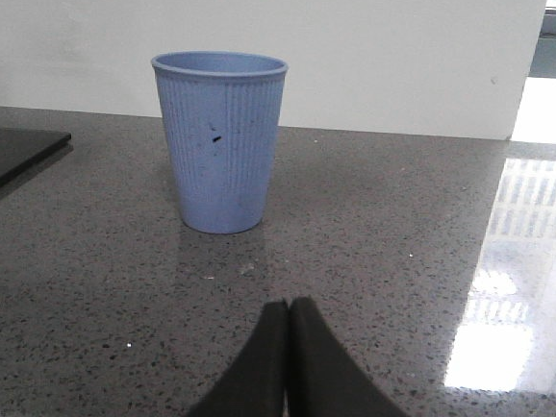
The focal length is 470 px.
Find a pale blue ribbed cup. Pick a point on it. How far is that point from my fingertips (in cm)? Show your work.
Where the fingertips would meet: pixel (296, 334), depth ≈ 11.7 cm
Pale blue ribbed cup: pixel (220, 97), depth ≈ 26.2 cm
Forward = object depth - fingertip depth = 26.2 - 11.7 = 14.5 cm
Right of the fingertips ≈ -4.1 cm
Down from the fingertips ≈ -9.3 cm
Distance = sqrt(forward^2 + right^2 + down^2) = sqrt(14.5^2 + (-4.1)^2 + (-9.3)^2) = 17.7 cm
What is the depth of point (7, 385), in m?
0.19
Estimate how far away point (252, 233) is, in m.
0.32
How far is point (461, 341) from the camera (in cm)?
23.4
